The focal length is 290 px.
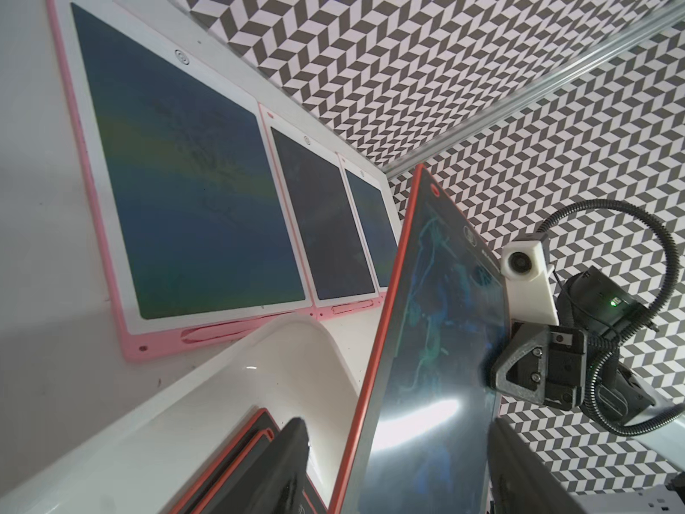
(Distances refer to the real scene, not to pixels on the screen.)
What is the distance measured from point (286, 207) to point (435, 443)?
320 millimetres

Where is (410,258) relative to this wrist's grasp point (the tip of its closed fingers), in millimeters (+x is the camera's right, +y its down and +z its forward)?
(24, -54, 55)

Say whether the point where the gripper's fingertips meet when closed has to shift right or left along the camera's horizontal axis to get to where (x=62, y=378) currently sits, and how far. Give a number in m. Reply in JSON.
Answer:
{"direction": "left", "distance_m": 0.165}

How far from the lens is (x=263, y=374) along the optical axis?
0.919ft

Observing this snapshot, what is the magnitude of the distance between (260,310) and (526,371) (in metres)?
0.250

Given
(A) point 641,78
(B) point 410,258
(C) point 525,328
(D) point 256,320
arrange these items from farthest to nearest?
(A) point 641,78, (D) point 256,320, (C) point 525,328, (B) point 410,258

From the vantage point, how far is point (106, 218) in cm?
22.2

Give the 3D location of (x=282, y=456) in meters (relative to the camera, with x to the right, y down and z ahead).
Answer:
(-0.014, 0.046, 0.072)

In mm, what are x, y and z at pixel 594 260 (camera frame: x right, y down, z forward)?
(608, 6, 620)

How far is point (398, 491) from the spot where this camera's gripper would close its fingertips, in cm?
4.3

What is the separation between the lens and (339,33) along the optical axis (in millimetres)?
417

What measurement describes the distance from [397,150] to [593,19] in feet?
1.457

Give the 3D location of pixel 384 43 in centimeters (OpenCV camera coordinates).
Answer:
(6.8, -30.4, 45.0)

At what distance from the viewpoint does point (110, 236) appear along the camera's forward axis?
219 mm

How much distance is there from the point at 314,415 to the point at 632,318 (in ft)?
1.084

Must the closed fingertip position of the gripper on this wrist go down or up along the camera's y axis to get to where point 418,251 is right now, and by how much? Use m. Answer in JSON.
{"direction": "up", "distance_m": 0.058}

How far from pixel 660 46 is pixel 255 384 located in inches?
38.12

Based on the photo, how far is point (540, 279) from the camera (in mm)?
231

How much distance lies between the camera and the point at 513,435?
7.5 centimetres

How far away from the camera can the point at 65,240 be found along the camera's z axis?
0.666 feet

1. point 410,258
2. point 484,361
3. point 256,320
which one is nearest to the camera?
point 410,258

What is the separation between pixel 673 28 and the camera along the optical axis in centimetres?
54.1

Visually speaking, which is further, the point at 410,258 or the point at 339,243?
the point at 339,243

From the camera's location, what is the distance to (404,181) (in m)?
0.829

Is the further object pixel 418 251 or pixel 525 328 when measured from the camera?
pixel 525 328

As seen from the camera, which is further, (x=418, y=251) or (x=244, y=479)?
(x=418, y=251)

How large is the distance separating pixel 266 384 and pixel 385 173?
0.697 meters
